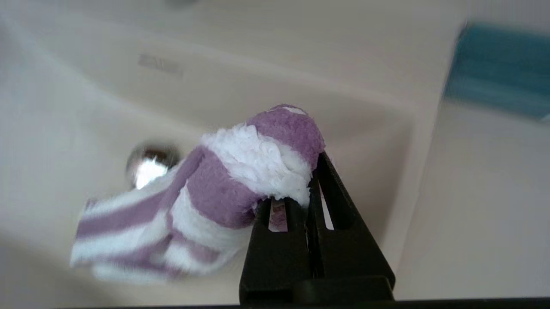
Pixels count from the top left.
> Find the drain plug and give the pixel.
(148, 165)
